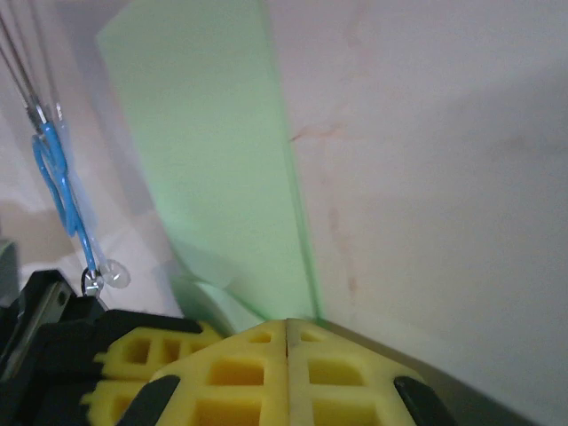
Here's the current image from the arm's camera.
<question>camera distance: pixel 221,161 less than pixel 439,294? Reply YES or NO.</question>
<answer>NO</answer>
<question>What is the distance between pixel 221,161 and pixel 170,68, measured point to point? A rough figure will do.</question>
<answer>32mm</answer>
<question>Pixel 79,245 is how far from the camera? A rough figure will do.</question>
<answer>561mm</answer>
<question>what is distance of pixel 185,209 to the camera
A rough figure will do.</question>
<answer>136mm</answer>
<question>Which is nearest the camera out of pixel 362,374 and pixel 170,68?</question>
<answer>pixel 362,374</answer>
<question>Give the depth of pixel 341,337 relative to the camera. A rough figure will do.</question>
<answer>79mm</answer>
